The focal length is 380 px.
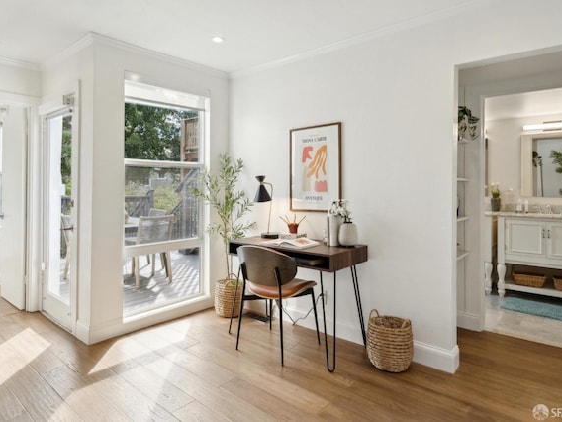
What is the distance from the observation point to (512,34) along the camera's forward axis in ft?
7.68

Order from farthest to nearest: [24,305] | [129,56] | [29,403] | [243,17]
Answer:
[24,305] > [129,56] > [243,17] > [29,403]

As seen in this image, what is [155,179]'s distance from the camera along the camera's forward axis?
3.56m

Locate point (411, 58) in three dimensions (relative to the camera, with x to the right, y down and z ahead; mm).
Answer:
(953, -1113, 2745)

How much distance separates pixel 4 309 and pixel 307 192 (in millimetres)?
3338

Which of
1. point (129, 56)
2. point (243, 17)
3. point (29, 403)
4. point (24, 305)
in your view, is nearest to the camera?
point (29, 403)

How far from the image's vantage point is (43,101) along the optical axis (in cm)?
365

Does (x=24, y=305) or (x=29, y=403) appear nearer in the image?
(x=29, y=403)

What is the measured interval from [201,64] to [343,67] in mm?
1455

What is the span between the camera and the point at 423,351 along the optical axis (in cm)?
272

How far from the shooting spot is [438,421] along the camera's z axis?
80.1 inches

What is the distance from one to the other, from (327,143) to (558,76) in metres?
1.99

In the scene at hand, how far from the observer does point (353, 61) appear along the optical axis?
306 centimetres

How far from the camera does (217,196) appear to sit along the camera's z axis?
3945 millimetres

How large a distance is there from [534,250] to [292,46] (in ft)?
11.6

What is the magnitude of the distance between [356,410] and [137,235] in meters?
2.36

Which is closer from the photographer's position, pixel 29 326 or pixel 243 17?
pixel 243 17

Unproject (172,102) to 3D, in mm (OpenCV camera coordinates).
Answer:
(-1051, -1052, 3648)

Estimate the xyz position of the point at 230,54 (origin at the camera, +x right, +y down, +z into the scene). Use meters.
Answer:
(-0.47, -1.42, 3.43)

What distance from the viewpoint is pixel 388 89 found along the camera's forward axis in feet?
9.41

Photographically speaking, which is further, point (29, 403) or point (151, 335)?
point (151, 335)

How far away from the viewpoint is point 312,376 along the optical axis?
8.30ft

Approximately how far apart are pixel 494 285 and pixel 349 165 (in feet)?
9.99
